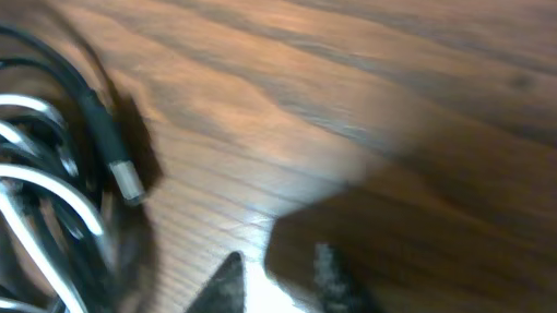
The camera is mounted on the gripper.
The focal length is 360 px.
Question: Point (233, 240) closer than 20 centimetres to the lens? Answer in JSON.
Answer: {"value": true}

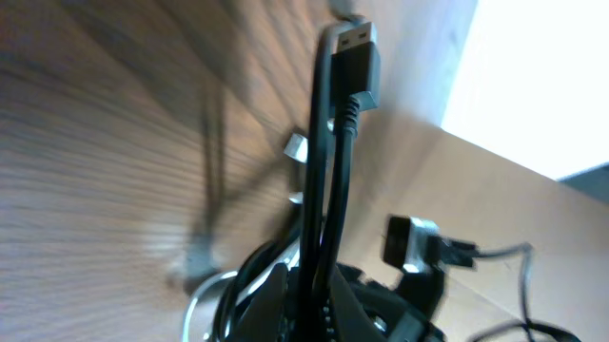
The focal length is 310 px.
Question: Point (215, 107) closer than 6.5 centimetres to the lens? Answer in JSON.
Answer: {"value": false}

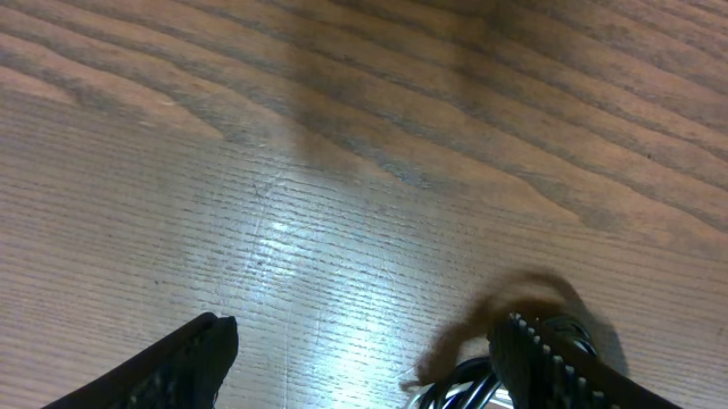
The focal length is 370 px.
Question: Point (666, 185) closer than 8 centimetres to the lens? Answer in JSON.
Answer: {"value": false}

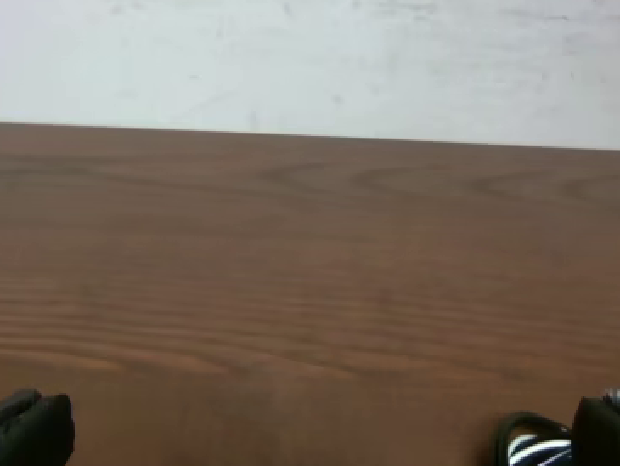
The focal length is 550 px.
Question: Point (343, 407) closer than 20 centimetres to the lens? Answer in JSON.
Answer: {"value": false}

